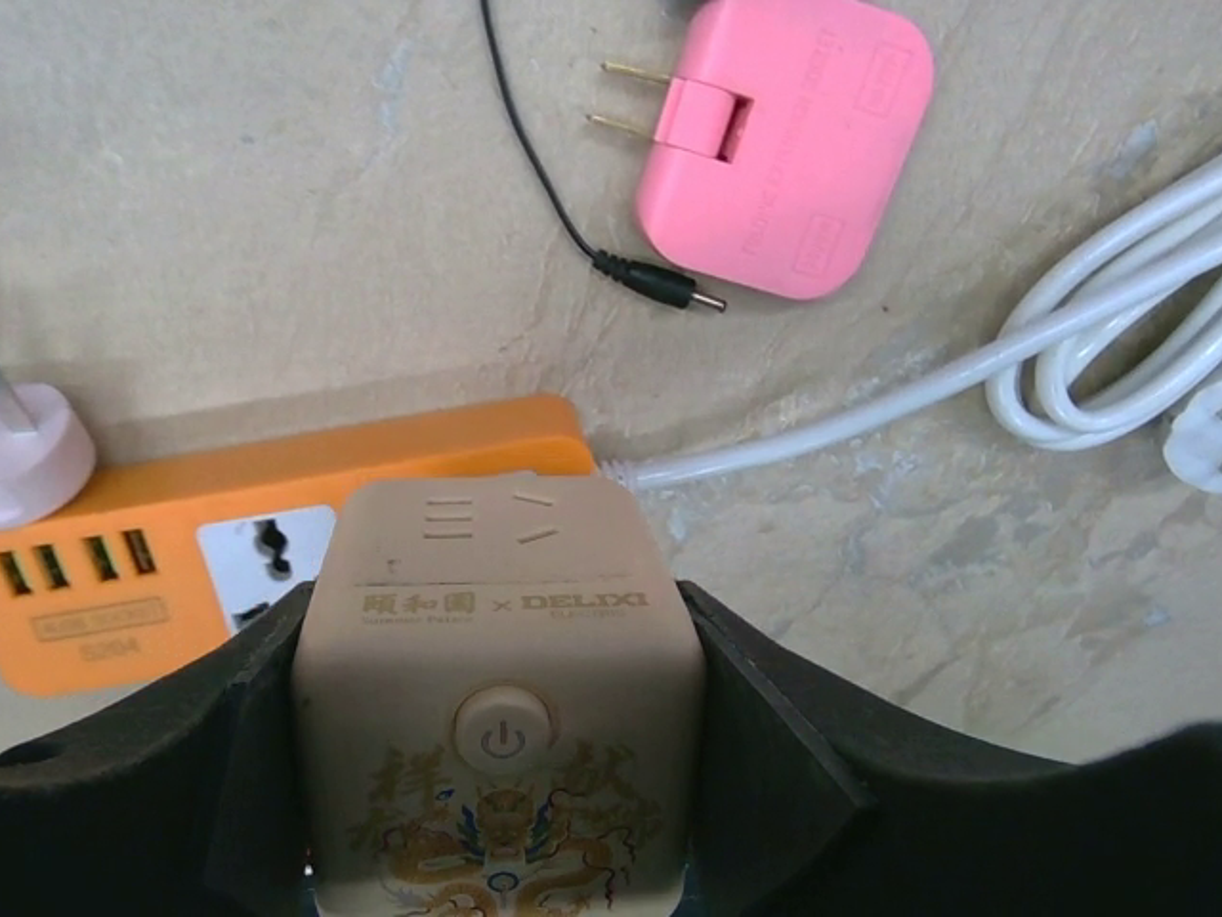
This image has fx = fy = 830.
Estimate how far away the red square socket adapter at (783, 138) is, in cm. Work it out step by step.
Actual size ≈ 5.9 cm
Opposite edges: (665, 103), (900, 173)
Size in the image = √((900 − 665)² + (173 − 103)²) = 245 px
Distance from the camera = focal length × actual size ÷ size in the image = 830 × 5.9 ÷ 245 = 20.0 cm
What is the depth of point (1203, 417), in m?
0.217
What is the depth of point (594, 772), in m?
0.108
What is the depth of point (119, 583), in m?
0.202
